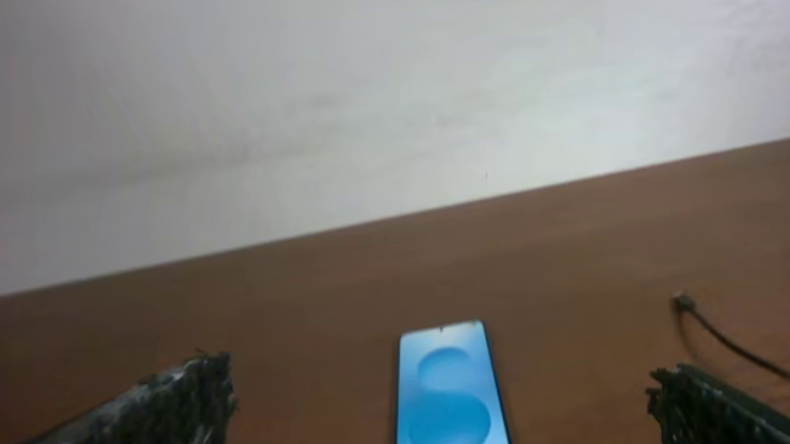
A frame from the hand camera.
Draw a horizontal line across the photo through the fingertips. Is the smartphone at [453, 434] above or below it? below
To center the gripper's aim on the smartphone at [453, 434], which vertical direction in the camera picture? down
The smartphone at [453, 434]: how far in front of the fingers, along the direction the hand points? 14.1 centimeters
